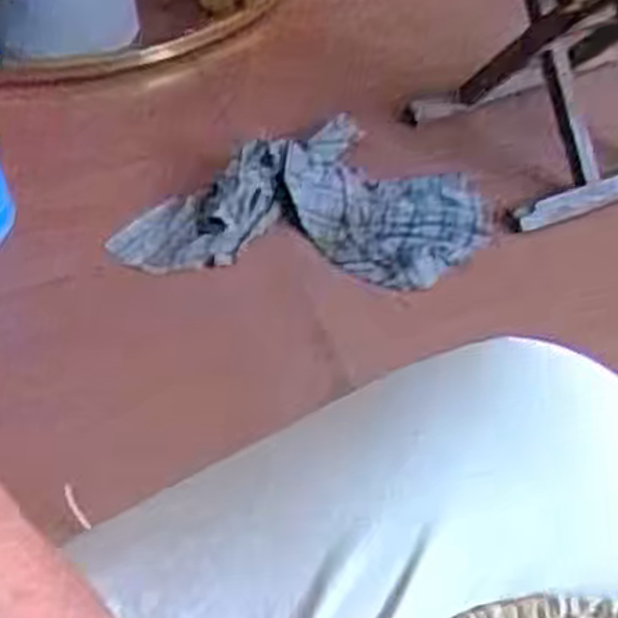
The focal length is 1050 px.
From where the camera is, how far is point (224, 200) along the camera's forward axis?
1.139m

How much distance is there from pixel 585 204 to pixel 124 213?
51.8 cm

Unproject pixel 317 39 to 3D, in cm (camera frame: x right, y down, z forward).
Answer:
(1.1, -36.3, 141.9)

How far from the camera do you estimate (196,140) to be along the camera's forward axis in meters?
1.287

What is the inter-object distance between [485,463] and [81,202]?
97.4 cm

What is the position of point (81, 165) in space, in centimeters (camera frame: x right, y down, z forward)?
(-27.1, -17.0, 126.5)

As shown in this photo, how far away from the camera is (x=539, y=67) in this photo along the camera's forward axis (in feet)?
4.137

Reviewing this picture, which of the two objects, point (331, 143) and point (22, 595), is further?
point (331, 143)

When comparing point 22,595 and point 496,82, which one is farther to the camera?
point 496,82

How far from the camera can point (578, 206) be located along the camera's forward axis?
1.133 meters

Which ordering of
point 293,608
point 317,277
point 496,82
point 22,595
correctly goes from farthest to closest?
point 496,82
point 317,277
point 293,608
point 22,595

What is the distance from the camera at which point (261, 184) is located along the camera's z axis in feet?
3.764

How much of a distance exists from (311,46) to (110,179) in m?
0.345

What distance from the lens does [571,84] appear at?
4.085 ft

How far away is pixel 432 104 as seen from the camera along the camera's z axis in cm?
127.8

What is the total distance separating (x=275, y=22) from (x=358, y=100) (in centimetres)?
21.3

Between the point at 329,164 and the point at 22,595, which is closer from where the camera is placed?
the point at 22,595

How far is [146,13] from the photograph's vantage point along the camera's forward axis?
158.0 centimetres

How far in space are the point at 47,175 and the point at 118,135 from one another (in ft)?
0.331

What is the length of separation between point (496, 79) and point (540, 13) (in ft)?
0.474

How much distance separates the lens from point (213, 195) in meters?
1.147

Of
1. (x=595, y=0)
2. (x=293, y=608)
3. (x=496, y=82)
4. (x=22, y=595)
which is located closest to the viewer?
(x=22, y=595)

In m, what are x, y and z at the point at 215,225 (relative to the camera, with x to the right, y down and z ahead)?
(-0.098, -0.088, 1.120)
